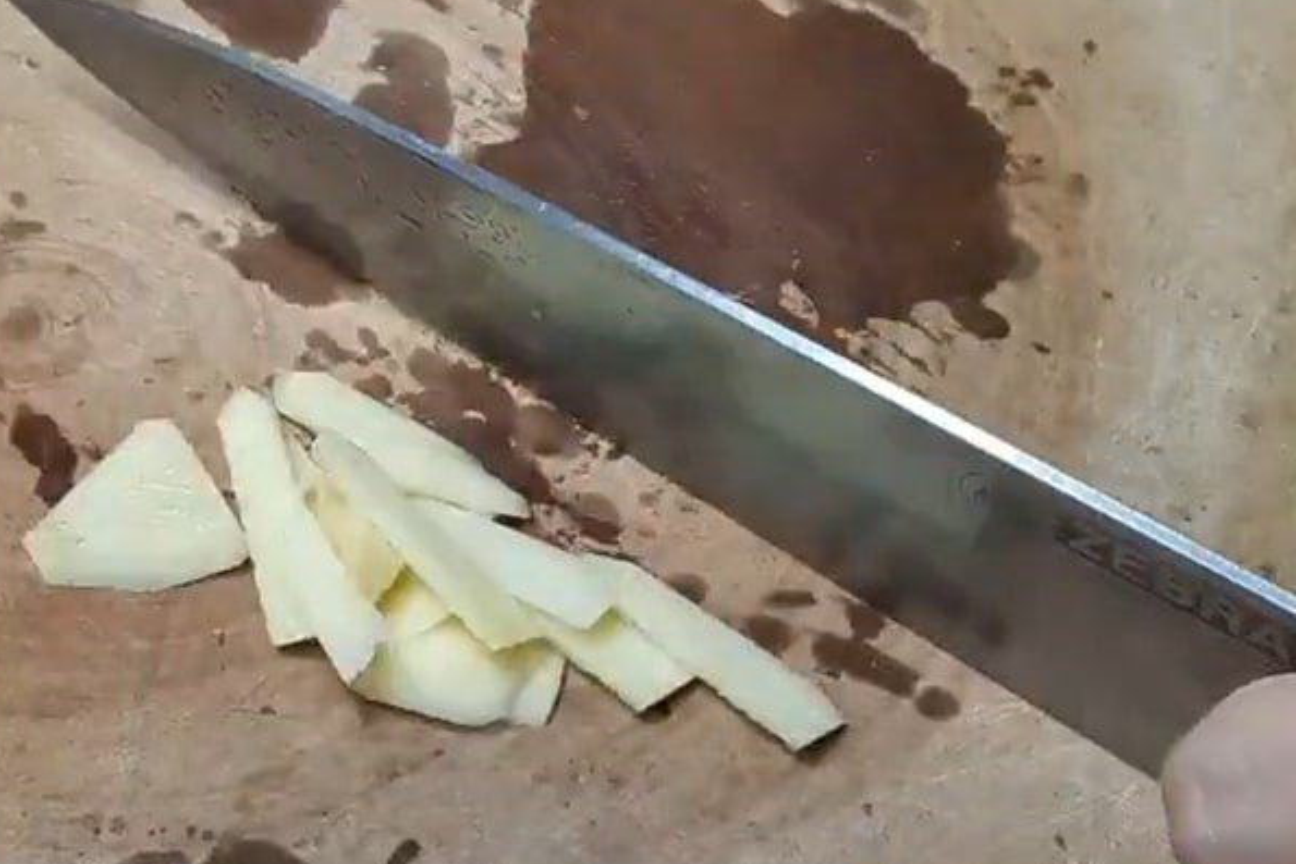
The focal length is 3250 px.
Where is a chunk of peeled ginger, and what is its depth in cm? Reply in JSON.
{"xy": [292, 545], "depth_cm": 44.6}
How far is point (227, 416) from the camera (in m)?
0.460
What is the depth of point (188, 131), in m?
0.483
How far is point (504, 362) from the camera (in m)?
0.467
